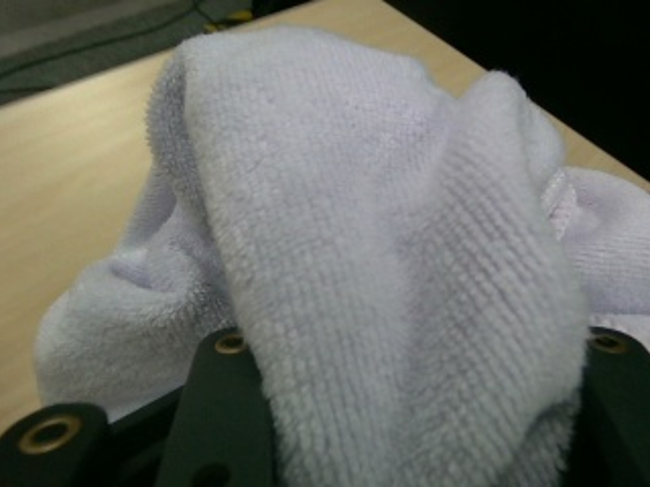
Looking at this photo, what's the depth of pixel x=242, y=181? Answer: 7.5 centimetres.
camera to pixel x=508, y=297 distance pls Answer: 5.9 centimetres.
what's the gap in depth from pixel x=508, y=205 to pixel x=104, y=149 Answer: 31.7 centimetres.
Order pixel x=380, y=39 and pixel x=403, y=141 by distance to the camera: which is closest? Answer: Pixel x=403, y=141.
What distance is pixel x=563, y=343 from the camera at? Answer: 6.0 centimetres.
